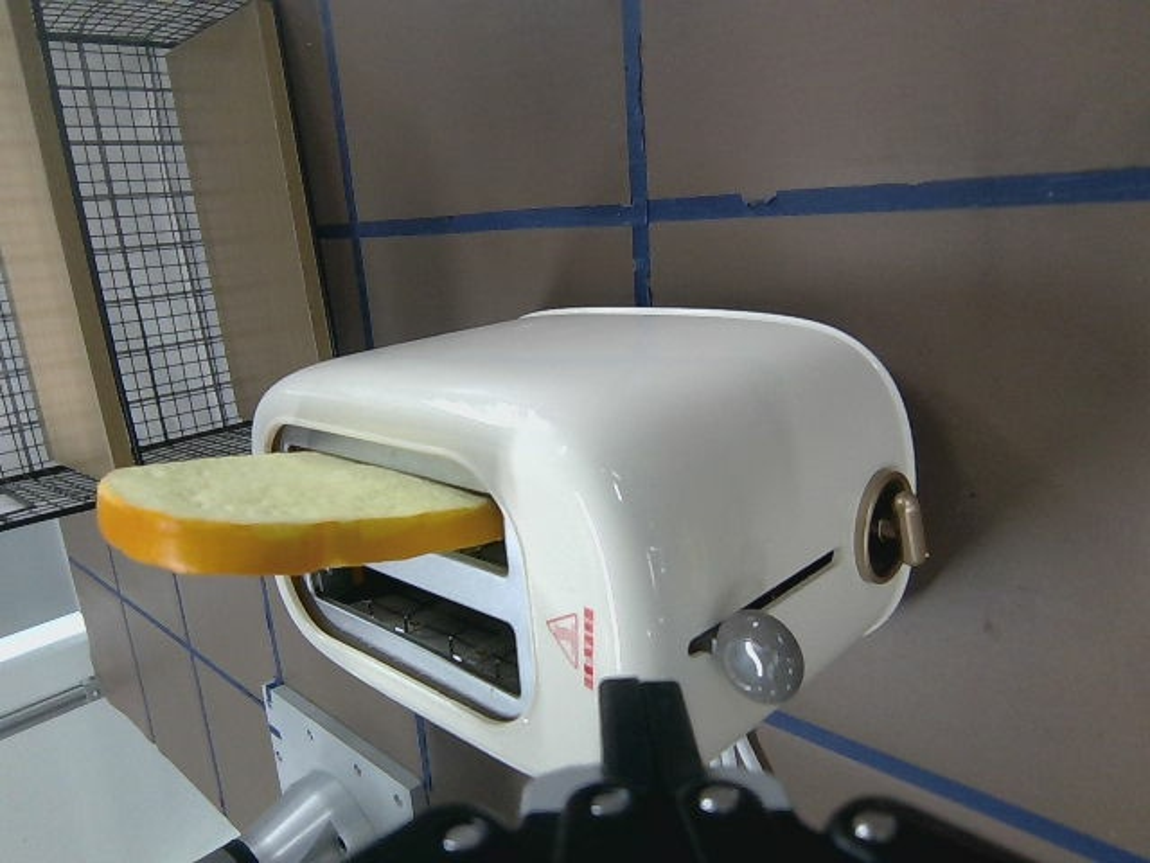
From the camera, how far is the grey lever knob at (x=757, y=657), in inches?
It's roughly 8.4 in from the lens.
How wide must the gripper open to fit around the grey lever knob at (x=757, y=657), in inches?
It measures about 1.0 in.
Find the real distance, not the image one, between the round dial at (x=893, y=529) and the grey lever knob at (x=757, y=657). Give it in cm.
Straight line: 9.7 cm.
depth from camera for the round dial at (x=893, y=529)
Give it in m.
The round dial at (x=893, y=529) sits about 0.285 m away.
